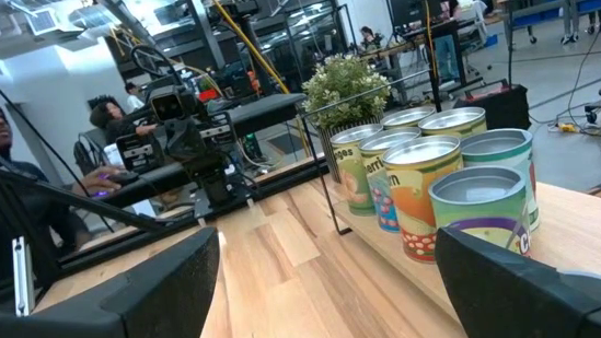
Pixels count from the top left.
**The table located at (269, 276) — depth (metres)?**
0.47

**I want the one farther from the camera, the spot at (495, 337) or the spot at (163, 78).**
spot at (163, 78)

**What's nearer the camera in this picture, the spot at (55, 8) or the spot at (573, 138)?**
spot at (573, 138)

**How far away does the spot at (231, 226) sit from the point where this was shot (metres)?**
0.67

